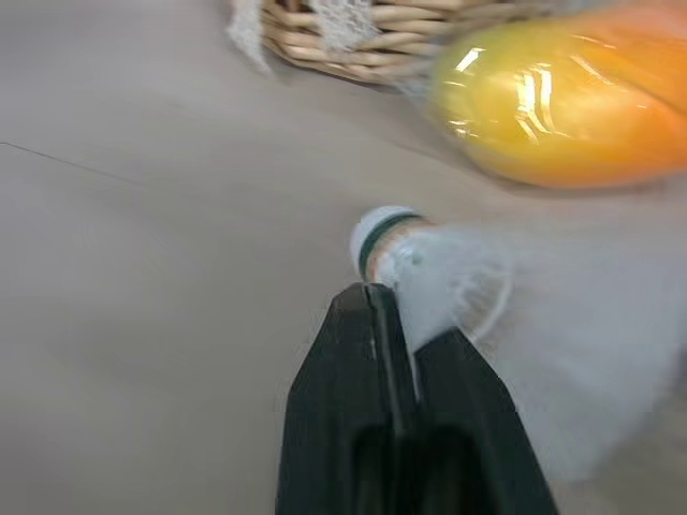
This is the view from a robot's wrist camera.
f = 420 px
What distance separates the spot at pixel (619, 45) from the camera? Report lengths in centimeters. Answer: 14.0 cm
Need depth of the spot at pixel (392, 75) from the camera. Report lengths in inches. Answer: 8.1 in
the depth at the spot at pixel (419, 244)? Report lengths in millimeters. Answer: 104 mm
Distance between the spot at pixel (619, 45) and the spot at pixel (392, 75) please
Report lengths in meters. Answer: 0.098 m
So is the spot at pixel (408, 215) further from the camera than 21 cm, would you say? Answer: nope
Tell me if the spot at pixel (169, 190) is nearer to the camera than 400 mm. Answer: yep
